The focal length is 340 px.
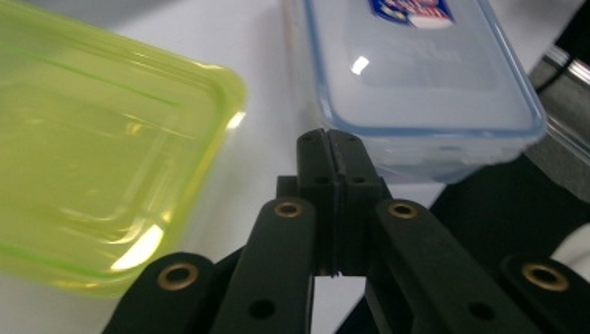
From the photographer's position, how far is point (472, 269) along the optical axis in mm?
60

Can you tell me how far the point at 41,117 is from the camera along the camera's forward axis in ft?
0.623

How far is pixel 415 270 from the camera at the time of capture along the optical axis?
6.0cm

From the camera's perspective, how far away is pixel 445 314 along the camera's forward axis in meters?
0.051

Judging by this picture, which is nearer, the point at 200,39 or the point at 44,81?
the point at 44,81

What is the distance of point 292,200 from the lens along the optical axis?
0.275 feet

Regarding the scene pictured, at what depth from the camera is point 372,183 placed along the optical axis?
0.281 ft

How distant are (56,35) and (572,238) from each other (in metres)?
0.463

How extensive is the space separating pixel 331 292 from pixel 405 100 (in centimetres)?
10.5

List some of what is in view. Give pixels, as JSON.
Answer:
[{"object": "clear lidded box", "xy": [417, 66]}]

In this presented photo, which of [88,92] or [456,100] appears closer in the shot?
[456,100]

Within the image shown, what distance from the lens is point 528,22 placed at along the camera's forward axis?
33.4cm

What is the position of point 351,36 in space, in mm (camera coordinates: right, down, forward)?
(30, -68, 175)

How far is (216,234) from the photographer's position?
0.589 feet

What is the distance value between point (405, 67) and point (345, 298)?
124mm

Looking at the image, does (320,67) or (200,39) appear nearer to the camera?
(320,67)

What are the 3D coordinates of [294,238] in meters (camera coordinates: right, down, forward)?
(0.000, 0.015, 0.070)

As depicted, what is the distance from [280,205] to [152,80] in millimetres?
172
